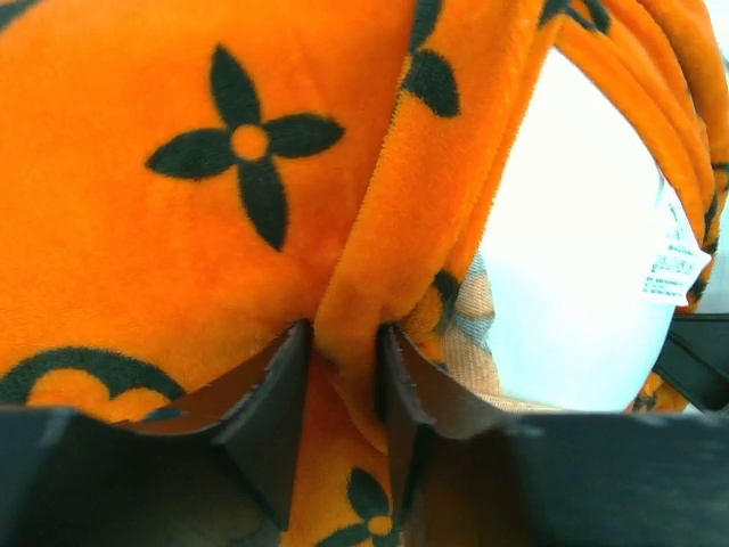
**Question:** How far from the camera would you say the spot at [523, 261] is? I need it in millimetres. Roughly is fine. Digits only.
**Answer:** 161

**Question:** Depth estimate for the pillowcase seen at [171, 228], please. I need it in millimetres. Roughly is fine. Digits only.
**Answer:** 137

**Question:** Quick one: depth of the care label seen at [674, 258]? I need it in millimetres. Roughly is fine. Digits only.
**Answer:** 187

